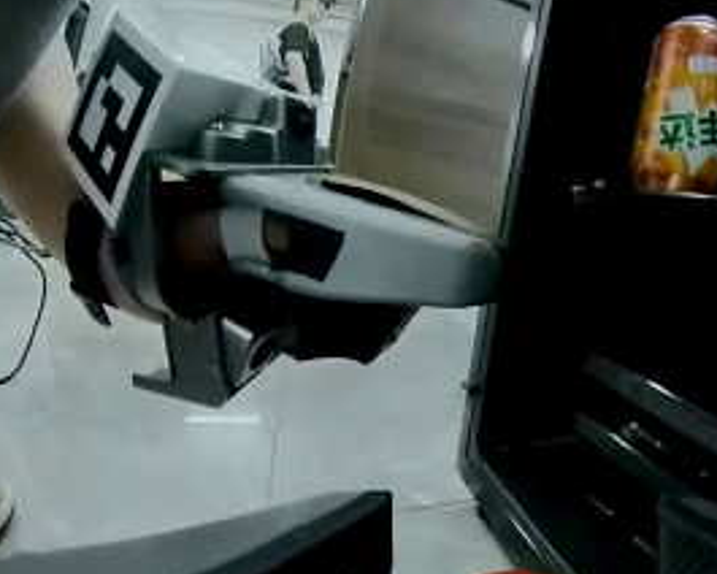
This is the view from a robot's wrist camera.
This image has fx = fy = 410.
What's the depth to the can in cm? Use a full sentence. The range from the camera to the can is 16.4 centimetres.
Depth of the surface at (228, 139) from the viewer in cm? Use a full sentence. The surface at (228, 139) appears at a camera distance of 16.0 centimetres.
